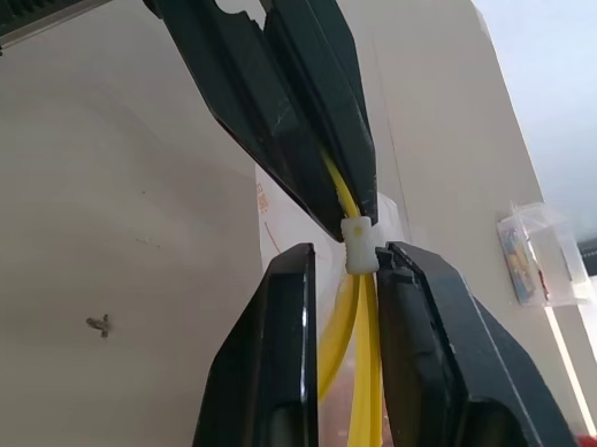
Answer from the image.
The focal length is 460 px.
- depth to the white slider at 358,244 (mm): 91
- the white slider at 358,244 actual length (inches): 0.4
